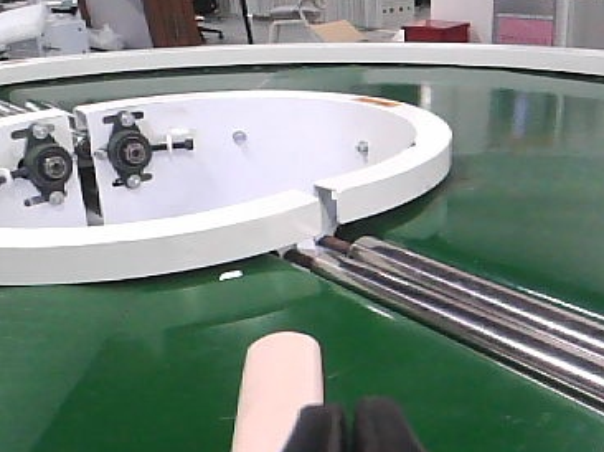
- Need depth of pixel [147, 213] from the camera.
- roughly 1.187 m
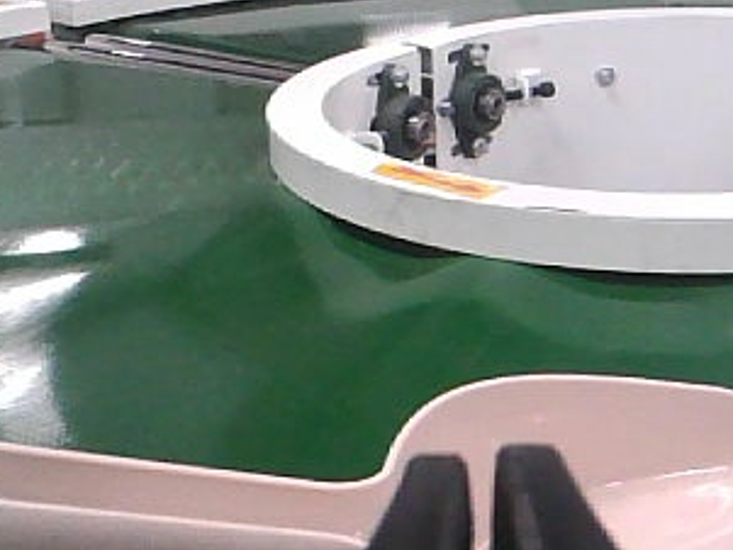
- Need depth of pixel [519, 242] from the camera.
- roughly 0.640 m
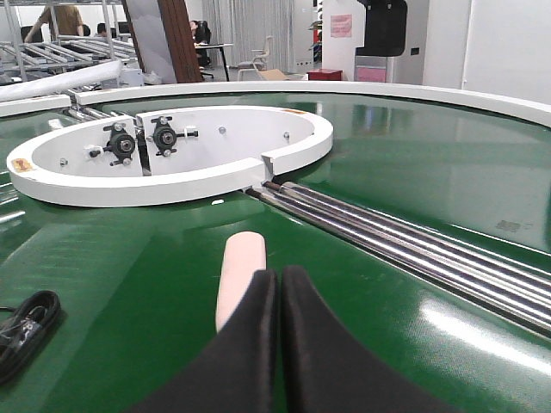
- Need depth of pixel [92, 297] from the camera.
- roughly 0.428 m
